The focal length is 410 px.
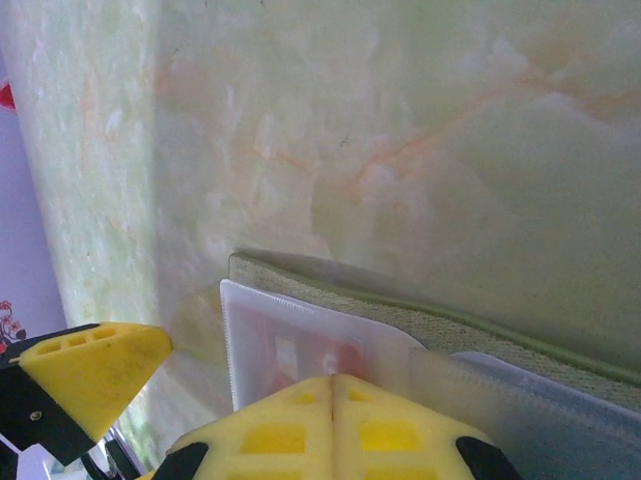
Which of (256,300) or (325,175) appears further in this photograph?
(256,300)

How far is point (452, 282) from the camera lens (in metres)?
0.078

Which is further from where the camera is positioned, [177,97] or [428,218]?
[177,97]

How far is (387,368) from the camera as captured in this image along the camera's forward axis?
92 millimetres

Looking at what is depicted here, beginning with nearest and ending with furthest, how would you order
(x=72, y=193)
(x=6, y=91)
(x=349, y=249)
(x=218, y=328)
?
(x=349, y=249) → (x=218, y=328) → (x=72, y=193) → (x=6, y=91)

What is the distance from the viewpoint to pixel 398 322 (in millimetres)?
87

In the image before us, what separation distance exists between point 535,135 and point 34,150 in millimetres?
443

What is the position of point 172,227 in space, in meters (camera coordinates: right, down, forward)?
(-0.063, -0.005, 0.173)

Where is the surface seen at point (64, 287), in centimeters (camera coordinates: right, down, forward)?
(-26.6, 5.0, 42.0)

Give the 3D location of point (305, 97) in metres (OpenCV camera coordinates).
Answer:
(-0.004, -0.034, 0.096)

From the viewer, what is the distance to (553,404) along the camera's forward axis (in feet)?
0.212

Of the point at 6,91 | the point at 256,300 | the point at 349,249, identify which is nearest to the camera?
the point at 349,249

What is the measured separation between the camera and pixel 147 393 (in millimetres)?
267

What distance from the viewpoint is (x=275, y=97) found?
0.343 ft

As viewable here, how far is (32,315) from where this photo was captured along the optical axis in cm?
52.1

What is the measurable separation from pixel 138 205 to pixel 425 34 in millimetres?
169

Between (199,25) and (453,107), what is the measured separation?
9.2 centimetres

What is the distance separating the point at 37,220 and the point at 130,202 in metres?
0.391

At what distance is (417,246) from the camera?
3.23 inches

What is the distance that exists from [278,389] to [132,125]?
133 mm

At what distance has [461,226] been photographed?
7.4 cm

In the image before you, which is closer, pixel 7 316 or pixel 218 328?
pixel 218 328

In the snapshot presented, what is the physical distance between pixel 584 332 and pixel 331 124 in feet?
0.209
